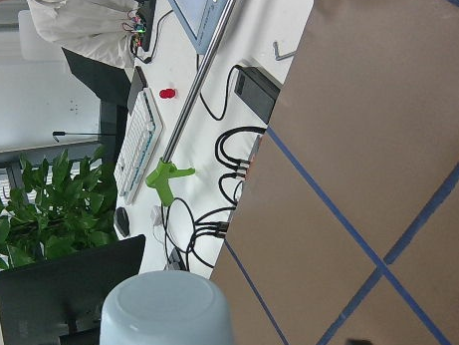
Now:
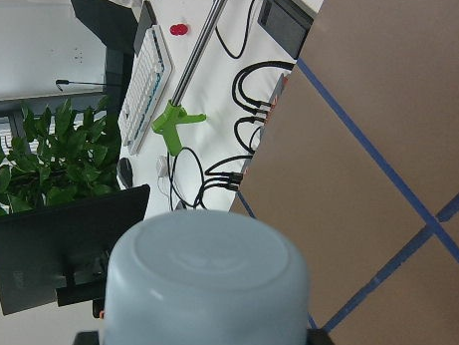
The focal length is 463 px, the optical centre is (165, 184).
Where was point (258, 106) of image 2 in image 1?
[238, 163]
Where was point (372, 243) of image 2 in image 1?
[337, 284]
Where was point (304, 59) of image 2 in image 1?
[272, 127]
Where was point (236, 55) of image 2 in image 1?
[218, 117]
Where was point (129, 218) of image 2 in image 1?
[127, 267]
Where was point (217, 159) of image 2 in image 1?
[206, 209]
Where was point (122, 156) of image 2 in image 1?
[119, 205]
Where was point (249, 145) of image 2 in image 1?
[233, 197]
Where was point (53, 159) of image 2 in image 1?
[51, 208]
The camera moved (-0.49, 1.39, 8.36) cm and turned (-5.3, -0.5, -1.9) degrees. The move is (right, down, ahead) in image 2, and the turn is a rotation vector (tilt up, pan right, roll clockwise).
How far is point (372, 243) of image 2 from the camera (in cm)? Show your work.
Match in image 1: (337, 284)
Lens distortion: small
Without the rotation = (337, 284) rotated by (5.3, 0.5, 1.9) degrees = (336, 246)
Parallax in x = 336 − 372 = -36 px
Pixels from centre = 336 − 165 = 171 px
Depth = (focal length × move right − pixels from centre × move ahead) ÷ parallax = (463 × (-0.49) − 171 × 8.36) ÷ (-36) = (-226.87 − 1429.56) ÷ (-36) = -1656.43 ÷ (-36) = 46.0 cm
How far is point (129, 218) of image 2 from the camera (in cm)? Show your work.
Match in image 1: (127, 267)
Lens distortion: small
Without the rotation = (127, 267) rotated by (5.3, 0.5, 1.9) degrees = (130, 222)
Parallax in y = 222 − 218 = 4 px, too small to triangulate
Depth by eye ≈ 95.9 cm
